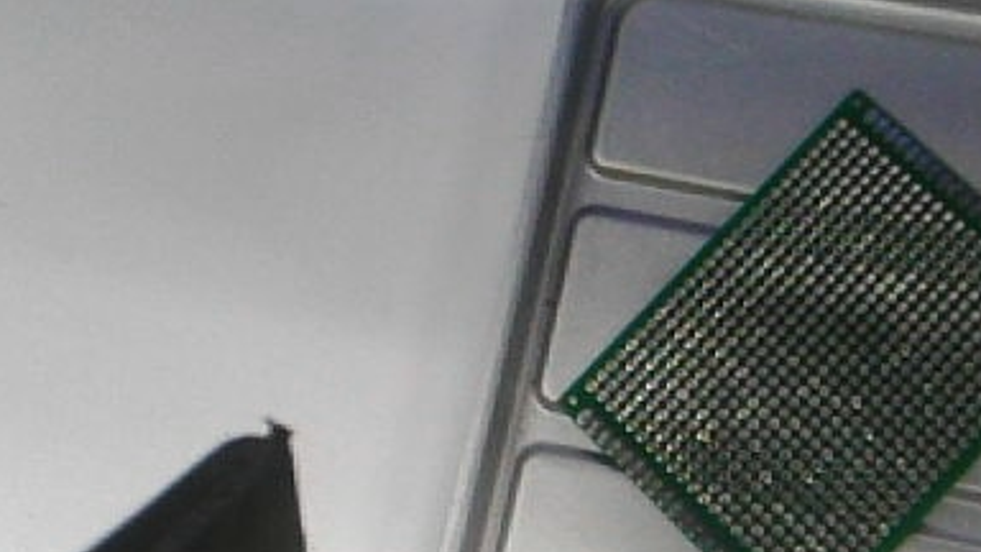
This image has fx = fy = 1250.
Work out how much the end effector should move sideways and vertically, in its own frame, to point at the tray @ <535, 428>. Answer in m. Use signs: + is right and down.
-0.024, 0.049
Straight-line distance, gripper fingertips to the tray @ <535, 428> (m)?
0.108
